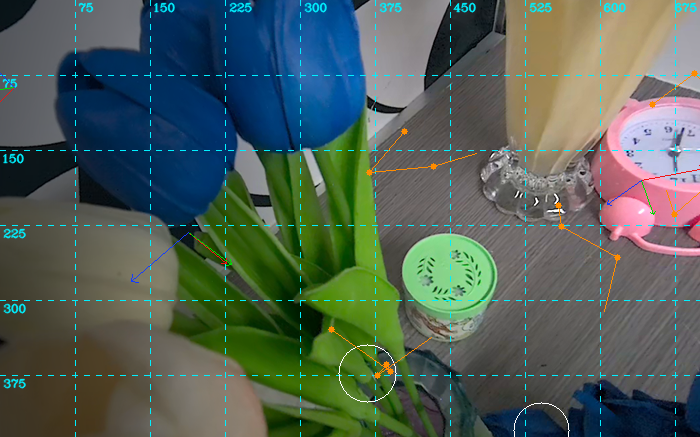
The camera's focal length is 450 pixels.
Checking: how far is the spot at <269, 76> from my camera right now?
About 11.0cm.
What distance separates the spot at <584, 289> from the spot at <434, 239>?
About 12.9cm.
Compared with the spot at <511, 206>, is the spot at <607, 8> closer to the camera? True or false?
True.
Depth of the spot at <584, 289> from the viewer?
About 40.2cm.
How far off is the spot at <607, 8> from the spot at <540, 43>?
About 4.3cm.
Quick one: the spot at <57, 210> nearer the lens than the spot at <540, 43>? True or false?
True.
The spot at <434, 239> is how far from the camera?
About 37.8cm.
